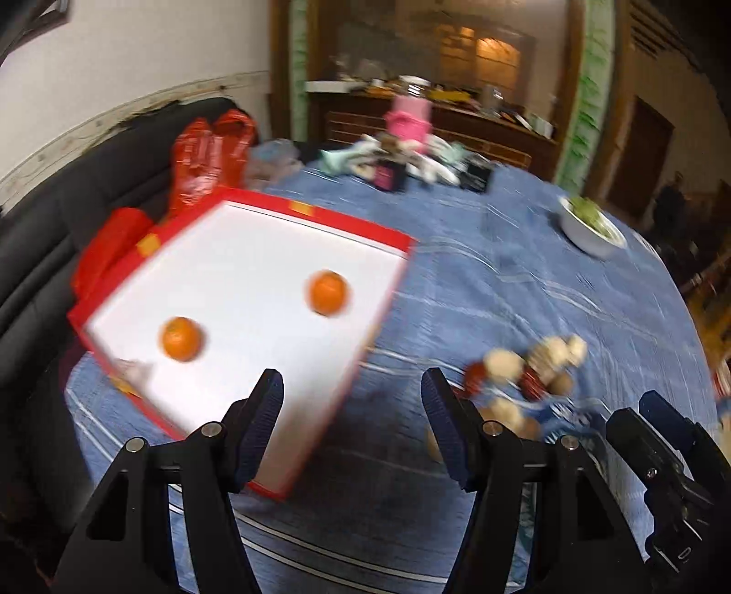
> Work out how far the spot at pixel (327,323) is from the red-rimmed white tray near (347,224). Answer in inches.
~4.9in
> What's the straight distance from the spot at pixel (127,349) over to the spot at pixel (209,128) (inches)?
~31.8in
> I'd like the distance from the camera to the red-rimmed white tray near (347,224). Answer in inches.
~11.7in
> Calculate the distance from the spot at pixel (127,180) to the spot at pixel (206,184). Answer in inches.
~15.7in
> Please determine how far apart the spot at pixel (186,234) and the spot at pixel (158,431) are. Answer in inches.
~9.3in
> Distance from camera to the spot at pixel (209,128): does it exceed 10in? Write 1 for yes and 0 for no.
1
